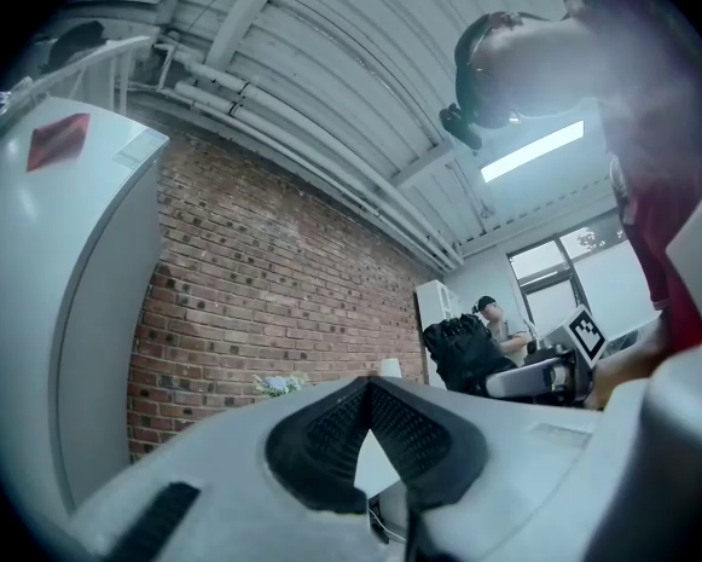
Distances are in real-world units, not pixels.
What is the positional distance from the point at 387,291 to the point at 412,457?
1.662 meters

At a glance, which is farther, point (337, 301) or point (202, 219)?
point (337, 301)

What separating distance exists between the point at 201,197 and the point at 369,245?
53.85 inches

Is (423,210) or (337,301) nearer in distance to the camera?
(337,301)

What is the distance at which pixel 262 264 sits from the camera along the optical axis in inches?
38.09

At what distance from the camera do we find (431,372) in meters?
1.581

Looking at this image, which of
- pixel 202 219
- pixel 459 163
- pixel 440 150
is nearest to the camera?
pixel 202 219

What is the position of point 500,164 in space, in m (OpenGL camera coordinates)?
(1.387, 1.126, -1.259)

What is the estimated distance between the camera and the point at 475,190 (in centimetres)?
188.9

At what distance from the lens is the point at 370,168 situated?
132.0cm

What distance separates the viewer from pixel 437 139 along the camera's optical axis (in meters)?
1.373

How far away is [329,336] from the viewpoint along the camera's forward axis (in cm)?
110.1

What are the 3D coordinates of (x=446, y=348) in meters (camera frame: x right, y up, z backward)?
(0.111, -0.078, -0.188)

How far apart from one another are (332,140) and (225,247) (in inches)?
38.76

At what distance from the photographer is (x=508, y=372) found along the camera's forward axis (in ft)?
0.478

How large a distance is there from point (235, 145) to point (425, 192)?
6.300ft

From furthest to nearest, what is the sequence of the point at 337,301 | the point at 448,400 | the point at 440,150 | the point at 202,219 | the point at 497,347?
the point at 440,150
the point at 337,301
the point at 202,219
the point at 497,347
the point at 448,400

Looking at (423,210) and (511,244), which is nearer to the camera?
(423,210)

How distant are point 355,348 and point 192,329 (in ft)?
3.120

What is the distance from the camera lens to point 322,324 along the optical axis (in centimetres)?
109.9

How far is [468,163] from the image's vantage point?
5.168ft

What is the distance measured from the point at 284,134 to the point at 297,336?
1.317 metres

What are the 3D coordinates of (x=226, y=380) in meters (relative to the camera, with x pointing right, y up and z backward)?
(-0.552, -0.425, -0.657)
